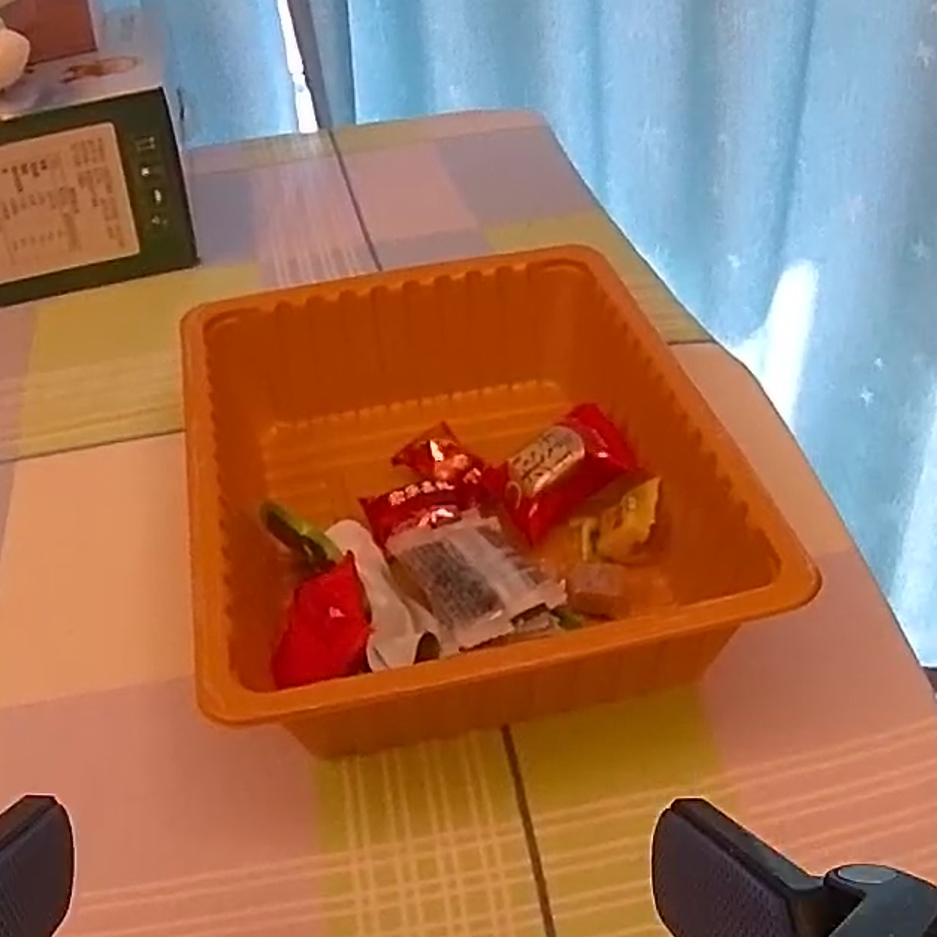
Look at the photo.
As the frame is displayed, does the green box near [38, 192] sit down or up from the orange tray near [304, 387]?
Answer:
up
left or right: which way should the green box near [38, 192] move to be centred horizontally in the shot?
Answer:
right
For a robot that picked up the green box near [38, 192], which way would it carry it to reach the orange tray near [304, 387], left or right in the frame?
Answer:
right
Is the orange tray near [304, 387] too wide to fit in the gripper, which opens to 500 mm? Answer yes or no.
Answer:
no
